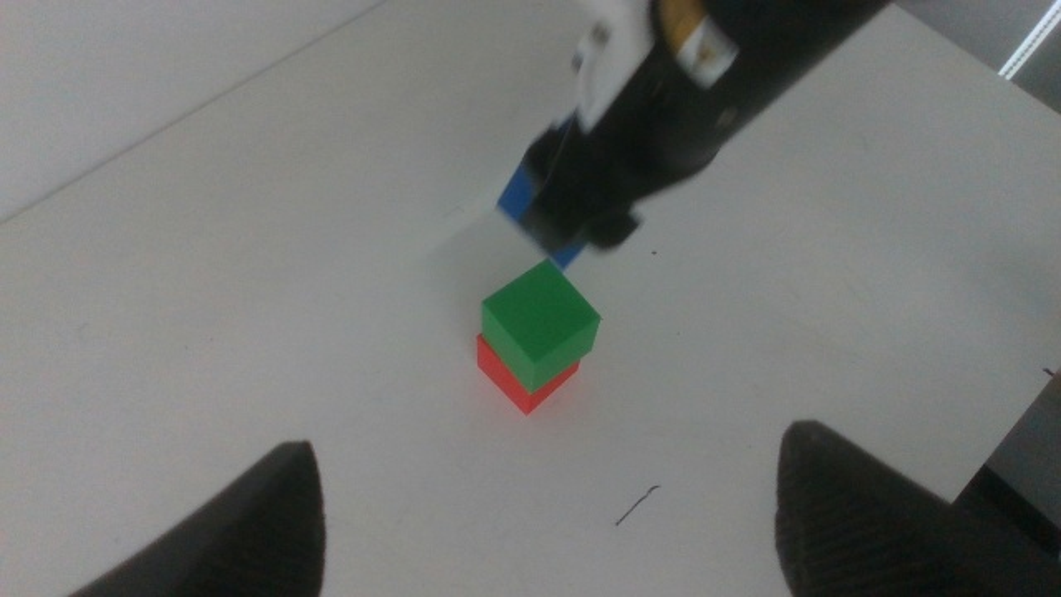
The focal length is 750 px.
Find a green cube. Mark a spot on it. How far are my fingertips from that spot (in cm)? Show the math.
Where the fingertips would meet: pixel (562, 482), depth ≈ 11.9 cm
Green cube: pixel (539, 317), depth ≈ 41.5 cm
Forward = object depth - fingertip depth = 41.5 - 11.9 = 29.6 cm
Right of the fingertips ≈ -0.3 cm
Down from the fingertips ≈ -2.0 cm
Distance = √(forward² + right² + down²) = √(29.6² + (-0.3)² + (-2.0)²) = 29.7 cm
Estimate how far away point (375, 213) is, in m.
0.59
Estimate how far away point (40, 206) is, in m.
0.59
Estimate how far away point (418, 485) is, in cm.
49.0
